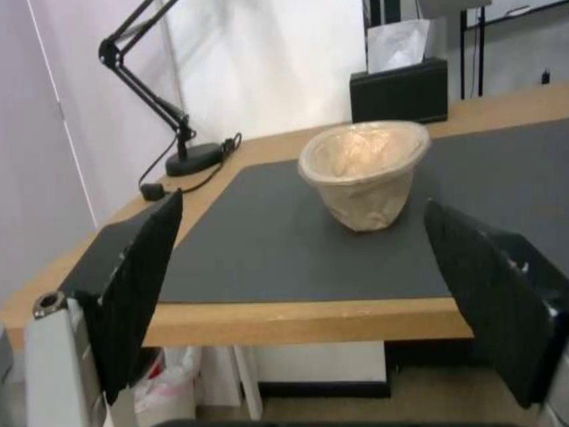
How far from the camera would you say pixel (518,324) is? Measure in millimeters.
84
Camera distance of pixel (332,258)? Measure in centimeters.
35.5
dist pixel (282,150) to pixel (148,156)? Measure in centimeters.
47.7
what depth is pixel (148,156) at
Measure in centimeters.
99.3
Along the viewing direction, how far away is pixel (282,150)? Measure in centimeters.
76.3
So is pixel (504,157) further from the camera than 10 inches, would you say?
yes
